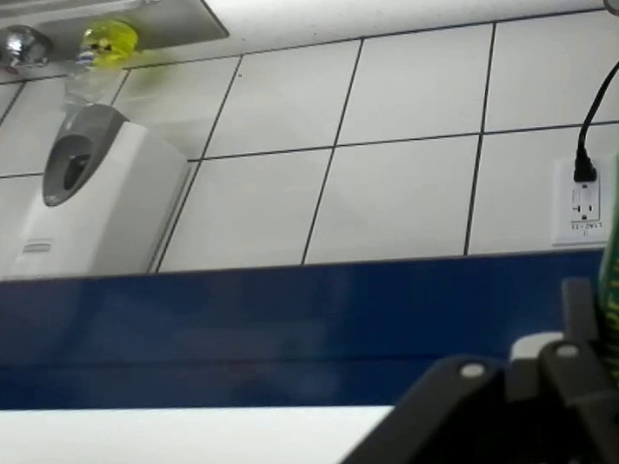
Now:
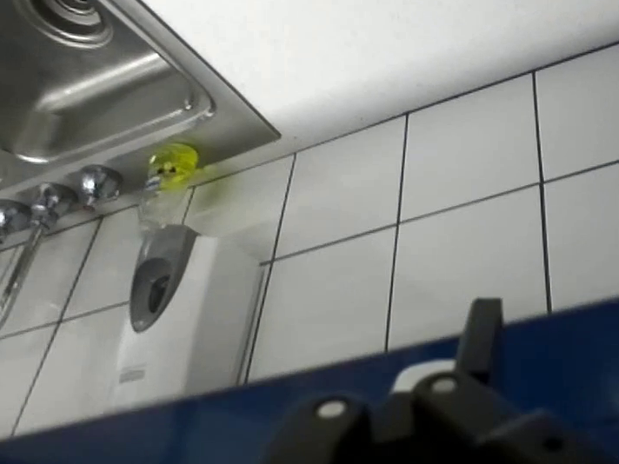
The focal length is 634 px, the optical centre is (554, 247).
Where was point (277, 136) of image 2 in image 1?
[225, 35]
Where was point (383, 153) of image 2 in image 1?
[332, 73]
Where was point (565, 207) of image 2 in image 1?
[500, 161]
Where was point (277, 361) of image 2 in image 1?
[191, 257]
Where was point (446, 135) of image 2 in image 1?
[398, 68]
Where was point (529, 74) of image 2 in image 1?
[490, 24]
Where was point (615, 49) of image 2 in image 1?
[575, 17]
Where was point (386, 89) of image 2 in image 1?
[345, 9]
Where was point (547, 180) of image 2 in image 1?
[487, 132]
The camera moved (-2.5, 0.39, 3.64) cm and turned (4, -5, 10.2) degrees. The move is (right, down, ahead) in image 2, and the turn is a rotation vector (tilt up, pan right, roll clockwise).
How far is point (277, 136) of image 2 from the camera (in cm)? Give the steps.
In image 1: (225, 35)
Lens distortion: small
Without the rotation = (225, 35) rotated by (-4, 5, -10.2) degrees = (271, 143)
Parallax in y = 143 - 136 = 7 px, too small to triangulate
Depth by eye ≈ 97.0 cm
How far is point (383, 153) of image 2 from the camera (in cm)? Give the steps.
In image 1: (332, 73)
Lens distortion: small
Without the rotation = (332, 73) rotated by (-4, 5, -10.2) degrees = (373, 159)
Parallax in x = 373 - 383 = -10 px
Pixels from centre = 373 - 554 = -181 px
Depth = (focal length × move right - pixels from centre × move ahead) / parallax = (634 × (-2.5) - (-181) × 3.64) / (-10) = (-1585 - (-658.84)) / (-10) = -926.16 / (-10) = 92.6 cm
